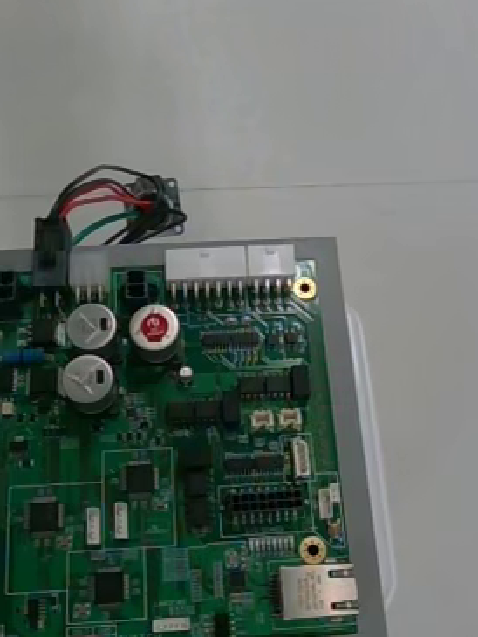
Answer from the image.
What depth does the camera see the spot at pixel (325, 630) at, in inches? Roughly is fine. Answer in a sentence.
Answer:
The camera sees the spot at pixel (325, 630) at a depth of 9 inches.
Is the spot at pixel (133, 613) nearer than 13 inches to the camera or not? (yes/no)
Answer:
Yes.
Find the distance between the spot at pixel (152, 367) and the camera. Answer in inches. Roughly is fine. Answer in a sentence.
Answer:
From the look of it, the spot at pixel (152, 367) is 10 inches from the camera.
Are the camera and the spot at pixel (323, 7) less than 10 inches apart? (yes/no)
Answer:
No.
